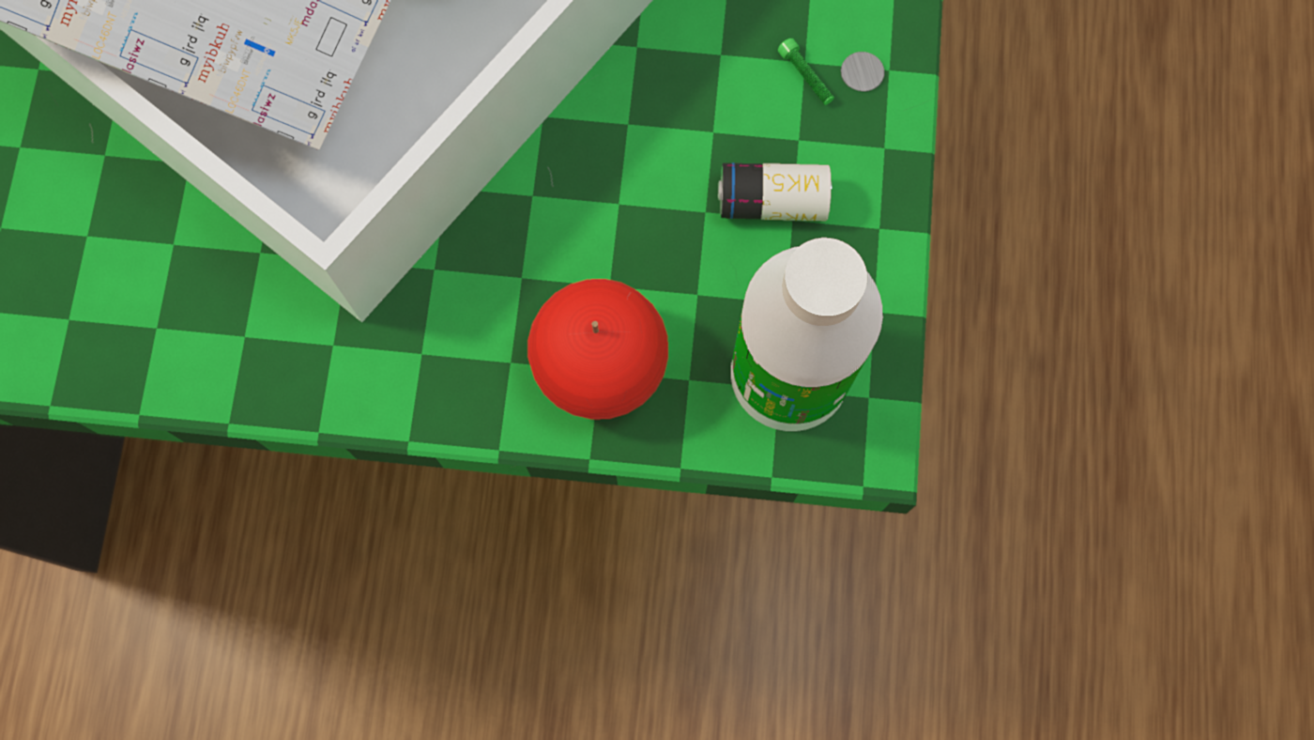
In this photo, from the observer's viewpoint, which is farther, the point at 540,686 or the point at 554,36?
the point at 540,686

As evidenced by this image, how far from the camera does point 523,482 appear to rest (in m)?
1.416

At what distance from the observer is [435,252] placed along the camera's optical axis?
0.657 meters

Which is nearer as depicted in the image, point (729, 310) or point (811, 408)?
point (811, 408)

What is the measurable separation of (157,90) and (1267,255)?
120.6 centimetres

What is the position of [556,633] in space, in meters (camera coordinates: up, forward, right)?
(-0.262, 1.377, -0.100)

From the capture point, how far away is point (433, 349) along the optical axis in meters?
0.644

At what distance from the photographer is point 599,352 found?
585 mm

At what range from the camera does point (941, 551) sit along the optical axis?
1.399 m

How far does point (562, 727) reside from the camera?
1.354m

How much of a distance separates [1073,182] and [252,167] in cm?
106.3

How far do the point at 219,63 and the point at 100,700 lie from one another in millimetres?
967

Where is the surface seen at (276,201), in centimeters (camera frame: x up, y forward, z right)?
(8.0, 66.0, -18.1)

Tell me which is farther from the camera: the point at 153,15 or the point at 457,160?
the point at 457,160

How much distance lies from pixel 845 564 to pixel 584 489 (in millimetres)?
275

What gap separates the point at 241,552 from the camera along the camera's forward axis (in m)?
1.397

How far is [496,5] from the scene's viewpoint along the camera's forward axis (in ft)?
2.253
